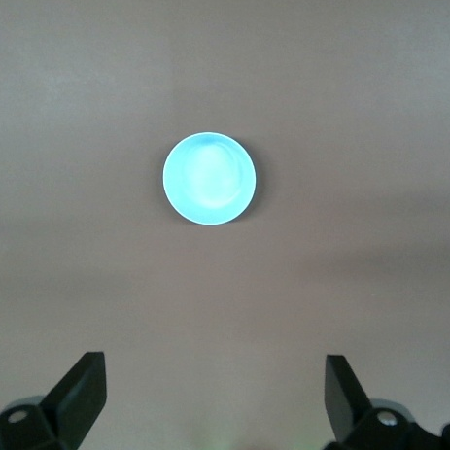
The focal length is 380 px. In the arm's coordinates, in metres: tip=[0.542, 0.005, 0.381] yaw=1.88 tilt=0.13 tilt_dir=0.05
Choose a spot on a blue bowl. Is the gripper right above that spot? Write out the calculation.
Blue bowl: at (208, 179)
Where the gripper would land: (240, 209)
Offset right in the picture ≈ -0.045 m
Offset up in the picture ≈ 0.036 m
Picture right, in the arm's axes = (cos(yaw), sin(yaw)) = (cos(1.88), sin(1.88)) = (-0.304, 0.953)
Picture up, in the arm's axes = (-sin(yaw), cos(yaw)) = (-0.953, -0.304)
Move = offset right · picture right + offset up · picture up = -0.045 · (-0.304, 0.953) + 0.036 · (-0.953, -0.304) = (-0.021, -0.054) m
Goal = tip + move = (0.542, 0.005) + (-0.021, -0.054) = (0.521, -0.049) m
Length of the move = √((-0.021)² + (-0.054)²) = 0.058 m
Lined up (within 0.02 m)? 0.058 ≥ 0.02, so no
